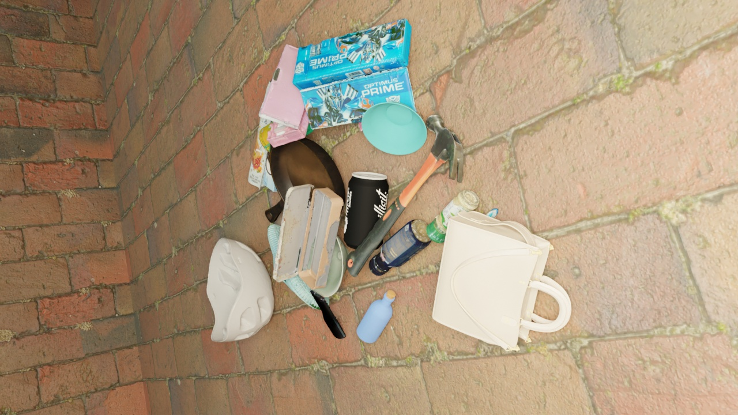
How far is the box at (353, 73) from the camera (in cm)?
100.9
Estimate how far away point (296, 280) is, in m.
1.240
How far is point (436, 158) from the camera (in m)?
0.934
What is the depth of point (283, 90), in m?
1.076
